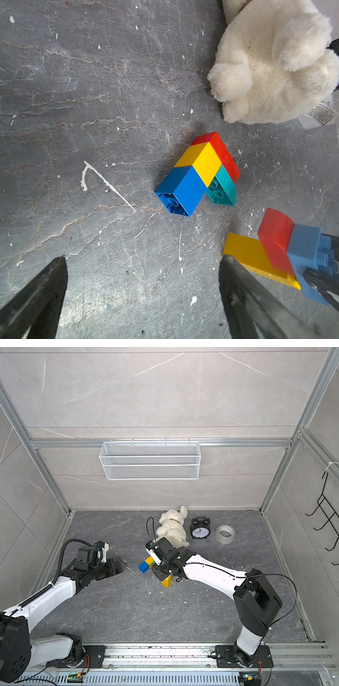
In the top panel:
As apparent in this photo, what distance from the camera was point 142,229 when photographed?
0.651 feet

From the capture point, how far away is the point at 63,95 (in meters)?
0.156

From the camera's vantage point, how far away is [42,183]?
142mm

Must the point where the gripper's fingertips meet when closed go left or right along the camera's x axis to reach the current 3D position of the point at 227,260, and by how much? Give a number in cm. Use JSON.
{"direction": "right", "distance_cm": 4.0}

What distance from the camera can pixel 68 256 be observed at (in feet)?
0.498

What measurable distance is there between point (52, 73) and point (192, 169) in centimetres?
15.7

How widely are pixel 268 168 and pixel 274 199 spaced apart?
2.13 inches

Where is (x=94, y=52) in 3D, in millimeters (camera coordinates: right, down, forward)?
(-75, -110, 177)

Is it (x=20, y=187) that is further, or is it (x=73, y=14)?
(x=73, y=14)

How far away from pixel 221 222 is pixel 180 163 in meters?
0.109

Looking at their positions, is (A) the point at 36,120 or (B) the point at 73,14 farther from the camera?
(B) the point at 73,14

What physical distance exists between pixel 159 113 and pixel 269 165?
25.0cm

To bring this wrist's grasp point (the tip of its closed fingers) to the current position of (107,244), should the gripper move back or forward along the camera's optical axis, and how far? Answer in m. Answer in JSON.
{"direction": "forward", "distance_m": 0.077}

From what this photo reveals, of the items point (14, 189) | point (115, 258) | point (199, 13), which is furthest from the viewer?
point (199, 13)

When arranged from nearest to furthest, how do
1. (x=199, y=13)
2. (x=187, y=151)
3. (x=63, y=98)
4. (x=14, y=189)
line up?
(x=14, y=189) < (x=63, y=98) < (x=187, y=151) < (x=199, y=13)

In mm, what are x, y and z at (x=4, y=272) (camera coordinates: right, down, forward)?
(-120, 70, 124)

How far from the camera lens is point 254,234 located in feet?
1.074

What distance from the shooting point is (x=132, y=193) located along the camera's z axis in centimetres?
19.3

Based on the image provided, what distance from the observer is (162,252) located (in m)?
0.213

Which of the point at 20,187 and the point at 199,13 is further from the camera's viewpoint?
the point at 199,13

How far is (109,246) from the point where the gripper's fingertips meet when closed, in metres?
0.092

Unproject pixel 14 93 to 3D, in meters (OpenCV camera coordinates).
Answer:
(-0.123, -0.057, 0.132)

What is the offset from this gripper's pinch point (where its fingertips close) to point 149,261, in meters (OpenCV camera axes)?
(-0.009, 0.043, 0.105)

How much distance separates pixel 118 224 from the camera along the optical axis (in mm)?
182

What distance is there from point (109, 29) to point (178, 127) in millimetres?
127

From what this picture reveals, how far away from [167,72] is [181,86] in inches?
1.01

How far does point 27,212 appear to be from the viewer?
135 mm
